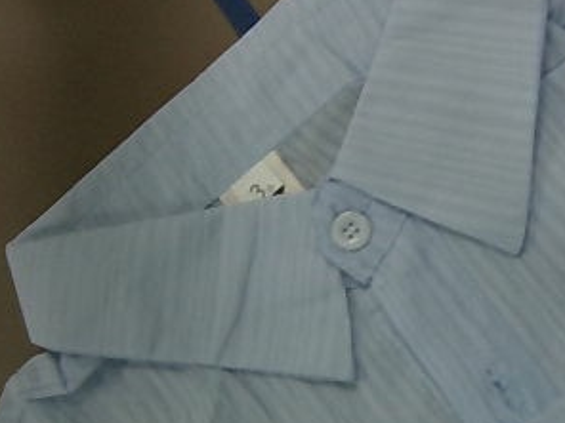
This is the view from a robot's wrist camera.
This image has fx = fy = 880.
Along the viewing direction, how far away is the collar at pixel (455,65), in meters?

0.273

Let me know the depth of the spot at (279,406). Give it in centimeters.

28.1

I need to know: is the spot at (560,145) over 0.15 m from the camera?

Yes

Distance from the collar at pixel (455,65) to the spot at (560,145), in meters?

0.041

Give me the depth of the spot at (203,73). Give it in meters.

0.313

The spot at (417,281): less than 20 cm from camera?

No

